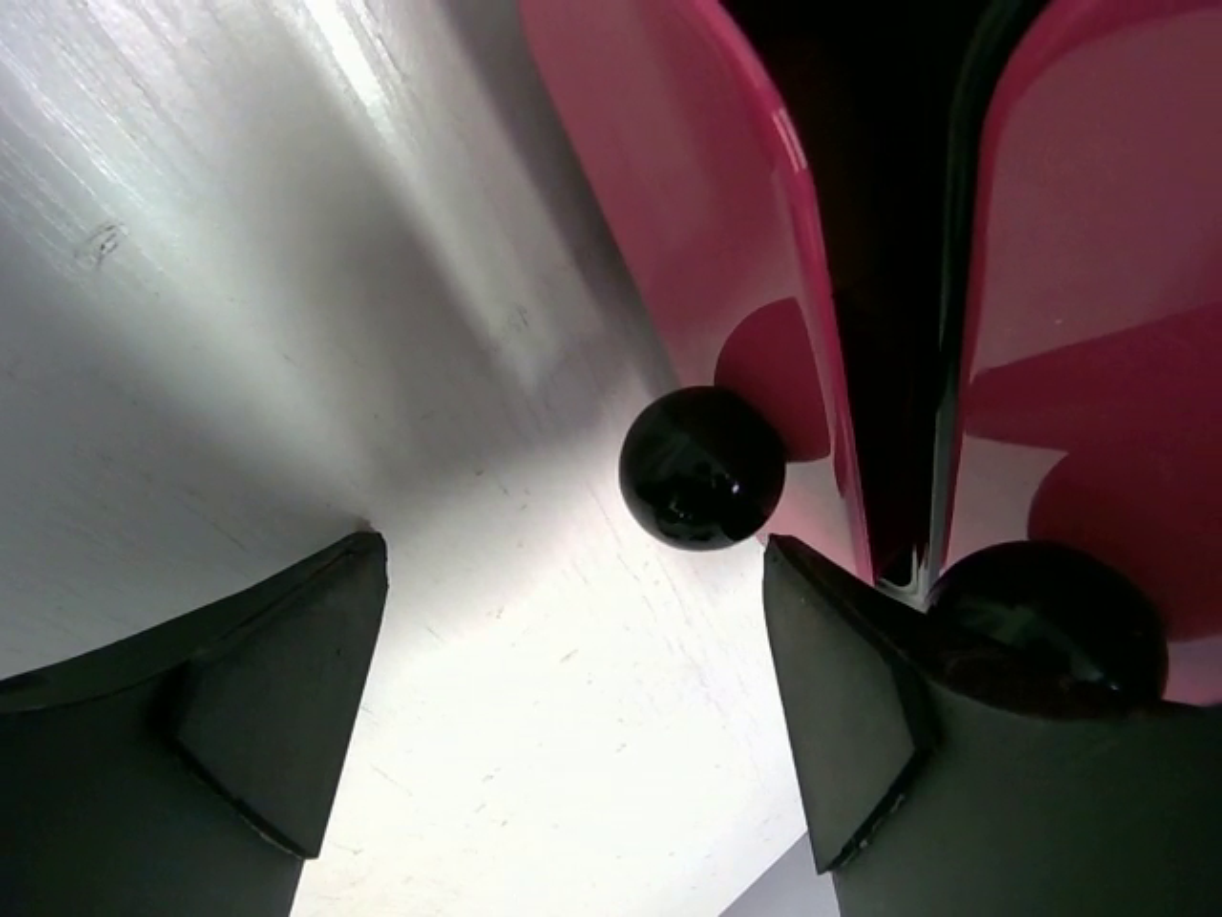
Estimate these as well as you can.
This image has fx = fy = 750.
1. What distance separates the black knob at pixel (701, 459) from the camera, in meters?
Roughly 0.129 m.
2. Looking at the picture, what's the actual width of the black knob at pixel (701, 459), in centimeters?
About 3.0 cm, judging by the image.
